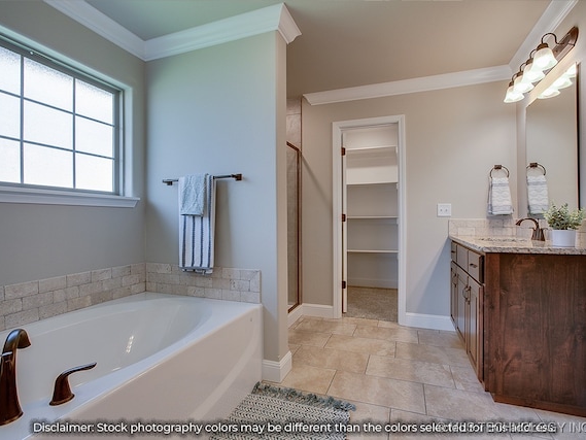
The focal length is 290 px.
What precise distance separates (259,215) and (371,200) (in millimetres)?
2963

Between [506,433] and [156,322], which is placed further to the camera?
[156,322]

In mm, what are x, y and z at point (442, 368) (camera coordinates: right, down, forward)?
(1057, 1051, 2039)

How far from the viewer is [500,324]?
5.33ft

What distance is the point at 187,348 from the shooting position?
4.22 ft

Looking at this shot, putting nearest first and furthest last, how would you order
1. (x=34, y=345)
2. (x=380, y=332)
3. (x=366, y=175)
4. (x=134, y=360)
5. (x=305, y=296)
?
(x=34, y=345)
(x=134, y=360)
(x=380, y=332)
(x=305, y=296)
(x=366, y=175)

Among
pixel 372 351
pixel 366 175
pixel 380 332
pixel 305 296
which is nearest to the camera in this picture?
pixel 372 351

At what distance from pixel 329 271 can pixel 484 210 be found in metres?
1.58

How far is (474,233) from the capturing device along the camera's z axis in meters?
2.64

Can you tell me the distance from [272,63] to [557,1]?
5.90 ft

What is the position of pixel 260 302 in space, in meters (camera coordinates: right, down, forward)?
(-0.22, 0.55, 1.94)

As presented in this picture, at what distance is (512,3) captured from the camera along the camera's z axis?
180 centimetres

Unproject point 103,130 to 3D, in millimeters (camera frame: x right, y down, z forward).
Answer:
(-1373, -648, 2100)

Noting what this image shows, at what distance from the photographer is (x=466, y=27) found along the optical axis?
2.03 meters

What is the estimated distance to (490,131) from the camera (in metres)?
2.62

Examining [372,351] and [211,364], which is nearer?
[211,364]

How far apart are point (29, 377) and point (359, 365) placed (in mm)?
1891

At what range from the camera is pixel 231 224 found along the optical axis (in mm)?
2012

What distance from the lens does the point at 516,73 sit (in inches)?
94.3

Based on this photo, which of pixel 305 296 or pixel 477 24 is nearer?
pixel 477 24

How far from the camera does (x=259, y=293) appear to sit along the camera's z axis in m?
1.94

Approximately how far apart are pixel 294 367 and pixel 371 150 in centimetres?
315

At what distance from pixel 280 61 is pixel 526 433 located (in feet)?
8.34
